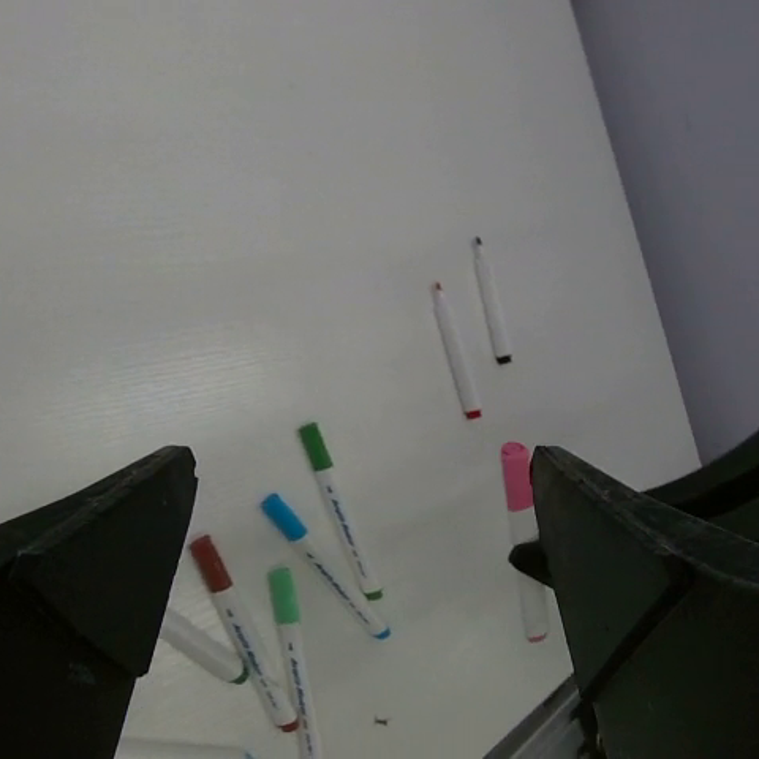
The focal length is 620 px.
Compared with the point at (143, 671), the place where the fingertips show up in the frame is higher.
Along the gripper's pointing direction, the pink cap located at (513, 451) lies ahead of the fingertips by 6.3 centimeters.
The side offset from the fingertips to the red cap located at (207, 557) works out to 9.0 centimeters left.
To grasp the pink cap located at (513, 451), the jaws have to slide right.
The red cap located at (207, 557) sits 33.5 centimeters from the camera.
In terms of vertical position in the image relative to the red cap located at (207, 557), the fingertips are further up.
